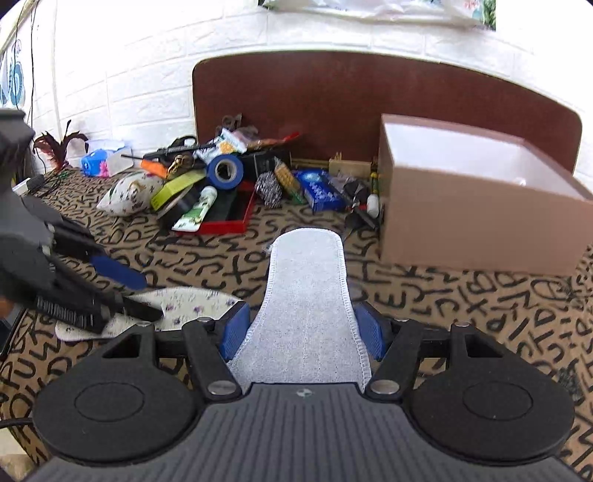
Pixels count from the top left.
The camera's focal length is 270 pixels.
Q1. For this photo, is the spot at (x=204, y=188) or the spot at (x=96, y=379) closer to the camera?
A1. the spot at (x=96, y=379)

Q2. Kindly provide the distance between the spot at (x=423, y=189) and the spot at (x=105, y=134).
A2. 0.852m

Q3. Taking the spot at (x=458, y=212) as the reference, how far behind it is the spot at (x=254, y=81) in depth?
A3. 0.233m

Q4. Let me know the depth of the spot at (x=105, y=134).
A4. 0.627m

